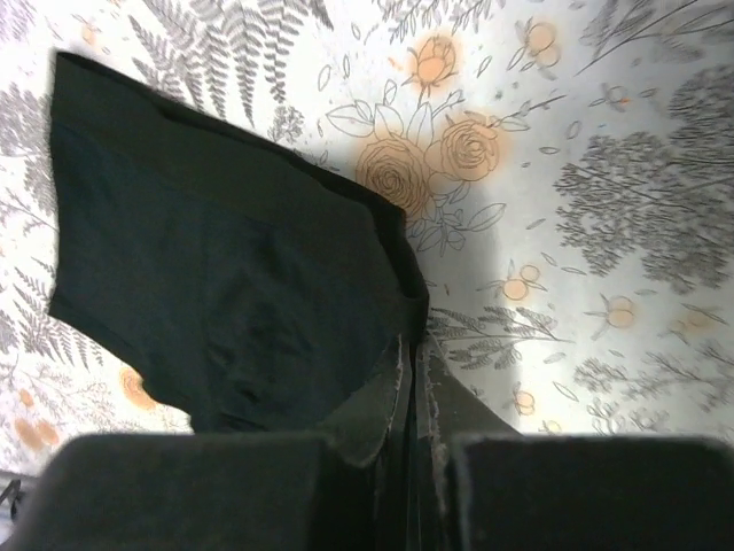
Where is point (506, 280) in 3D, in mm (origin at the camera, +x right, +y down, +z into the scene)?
(65, 2, 227)

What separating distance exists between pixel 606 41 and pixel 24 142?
0.369m

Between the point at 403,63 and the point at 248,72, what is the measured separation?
0.279ft

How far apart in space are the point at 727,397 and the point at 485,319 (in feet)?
0.360

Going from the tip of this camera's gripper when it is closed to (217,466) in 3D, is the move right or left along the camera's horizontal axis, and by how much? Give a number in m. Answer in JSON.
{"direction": "left", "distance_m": 0.025}

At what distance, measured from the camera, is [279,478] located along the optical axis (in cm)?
3.3

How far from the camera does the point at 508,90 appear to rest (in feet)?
0.649

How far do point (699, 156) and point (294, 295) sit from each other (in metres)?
0.207

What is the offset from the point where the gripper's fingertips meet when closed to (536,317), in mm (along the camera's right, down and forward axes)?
(65, 0, 78)

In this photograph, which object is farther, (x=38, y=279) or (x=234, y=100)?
(x=38, y=279)

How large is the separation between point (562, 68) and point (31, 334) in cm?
46.9

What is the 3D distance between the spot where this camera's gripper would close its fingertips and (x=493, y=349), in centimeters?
10.8

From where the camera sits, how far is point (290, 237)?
27.0 centimetres

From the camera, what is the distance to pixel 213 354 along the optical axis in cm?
34.0

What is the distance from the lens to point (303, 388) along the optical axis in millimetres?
309

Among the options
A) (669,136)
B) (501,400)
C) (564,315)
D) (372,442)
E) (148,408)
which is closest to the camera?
(372,442)

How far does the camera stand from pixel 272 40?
0.794 ft

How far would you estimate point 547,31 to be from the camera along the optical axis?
18.4 centimetres

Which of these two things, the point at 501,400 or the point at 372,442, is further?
the point at 501,400

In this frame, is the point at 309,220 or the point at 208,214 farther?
the point at 208,214

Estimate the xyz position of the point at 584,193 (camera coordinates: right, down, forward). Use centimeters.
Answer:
(9.0, -3.4, 19.7)

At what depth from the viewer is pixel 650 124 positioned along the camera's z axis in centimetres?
17.7

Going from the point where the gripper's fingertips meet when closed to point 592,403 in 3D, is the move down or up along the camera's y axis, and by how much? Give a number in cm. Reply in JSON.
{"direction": "down", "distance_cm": 4.1}

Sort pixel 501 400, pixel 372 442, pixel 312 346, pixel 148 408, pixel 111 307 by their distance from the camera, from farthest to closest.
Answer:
pixel 148 408
pixel 111 307
pixel 312 346
pixel 501 400
pixel 372 442

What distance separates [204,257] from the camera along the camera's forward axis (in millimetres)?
312

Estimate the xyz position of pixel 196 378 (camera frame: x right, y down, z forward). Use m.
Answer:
(-0.118, 0.072, 0.358)

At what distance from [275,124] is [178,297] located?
0.144 m
